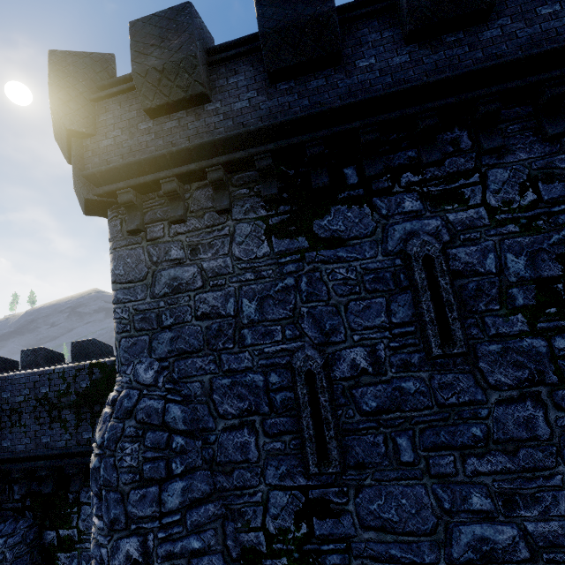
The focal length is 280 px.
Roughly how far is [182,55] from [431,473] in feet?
27.9

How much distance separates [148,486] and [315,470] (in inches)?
114

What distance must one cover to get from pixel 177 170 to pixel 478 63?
224 inches

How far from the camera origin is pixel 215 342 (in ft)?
18.0

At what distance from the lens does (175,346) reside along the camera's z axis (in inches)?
222

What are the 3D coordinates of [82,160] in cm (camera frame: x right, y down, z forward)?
(-425, -260, 600)

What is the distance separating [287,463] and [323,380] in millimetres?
1592

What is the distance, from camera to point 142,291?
591 cm

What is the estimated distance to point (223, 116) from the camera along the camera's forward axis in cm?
554

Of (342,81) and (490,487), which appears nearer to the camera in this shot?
(490,487)

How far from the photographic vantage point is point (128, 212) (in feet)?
19.9

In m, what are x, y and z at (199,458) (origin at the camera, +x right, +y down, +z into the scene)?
(-1.51, 3.23, 5.18)

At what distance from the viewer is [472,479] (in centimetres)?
445

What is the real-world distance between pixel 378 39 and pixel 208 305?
587 centimetres

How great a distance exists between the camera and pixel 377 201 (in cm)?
527

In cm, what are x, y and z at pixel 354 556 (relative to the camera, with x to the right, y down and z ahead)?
(117, 447, 461)

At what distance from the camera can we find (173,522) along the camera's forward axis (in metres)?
4.75

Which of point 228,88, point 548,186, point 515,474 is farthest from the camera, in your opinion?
point 228,88

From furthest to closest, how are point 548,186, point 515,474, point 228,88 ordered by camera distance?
1. point 228,88
2. point 548,186
3. point 515,474

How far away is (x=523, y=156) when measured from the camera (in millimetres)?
4918

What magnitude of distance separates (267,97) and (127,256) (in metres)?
4.33

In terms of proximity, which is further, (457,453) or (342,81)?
(342,81)

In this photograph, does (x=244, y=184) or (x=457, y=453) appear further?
(x=244, y=184)
